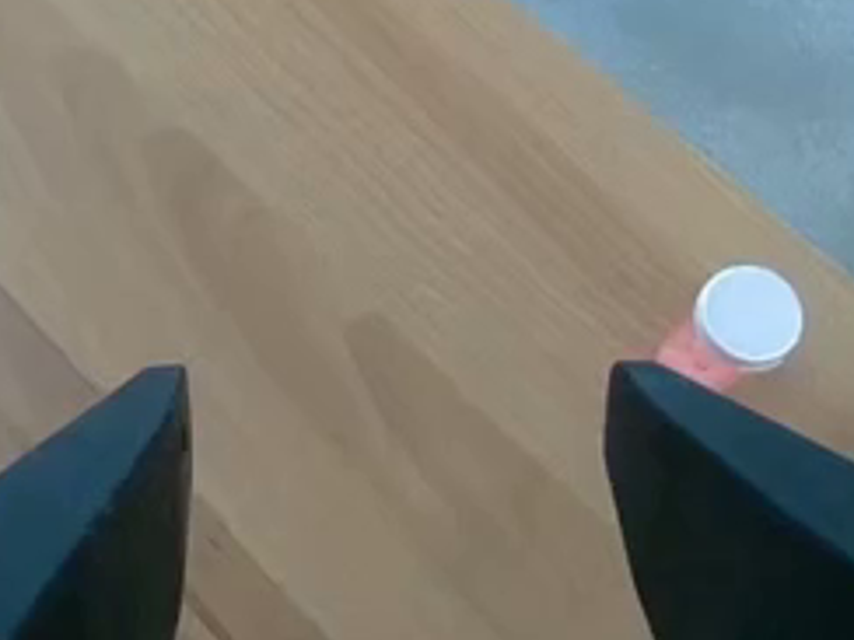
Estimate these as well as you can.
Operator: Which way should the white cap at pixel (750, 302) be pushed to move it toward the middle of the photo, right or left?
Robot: left
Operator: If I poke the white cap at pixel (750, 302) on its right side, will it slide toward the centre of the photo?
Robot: yes
